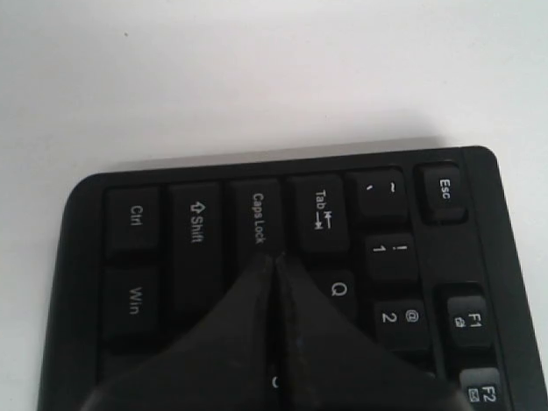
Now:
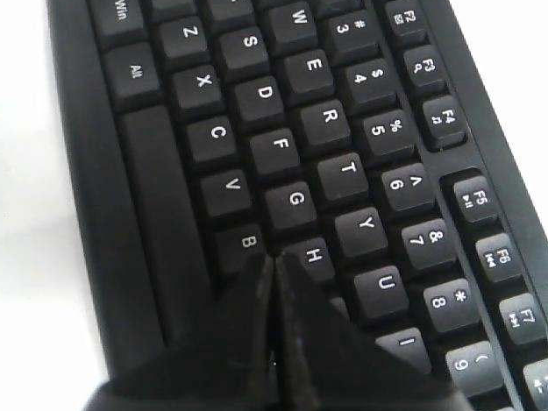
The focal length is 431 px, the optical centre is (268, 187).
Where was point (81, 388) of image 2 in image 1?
out of view
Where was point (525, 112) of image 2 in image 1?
out of view
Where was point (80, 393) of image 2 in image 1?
out of view
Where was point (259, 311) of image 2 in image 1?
on the gripper
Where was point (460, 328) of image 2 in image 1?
out of view
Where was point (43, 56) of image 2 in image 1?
[41, 303]
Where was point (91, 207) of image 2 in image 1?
out of view
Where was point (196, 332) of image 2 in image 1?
on the gripper
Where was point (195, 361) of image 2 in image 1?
on the gripper
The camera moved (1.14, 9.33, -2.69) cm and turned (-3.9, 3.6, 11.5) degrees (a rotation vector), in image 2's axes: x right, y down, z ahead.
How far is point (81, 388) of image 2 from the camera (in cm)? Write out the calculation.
Same point in image 1: out of view, so can't triangulate
Estimated depth ≈ 14.4 cm
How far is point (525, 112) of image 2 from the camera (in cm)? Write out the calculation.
Same point in image 1: out of view, so can't triangulate
Estimated depth ≈ 16.7 cm
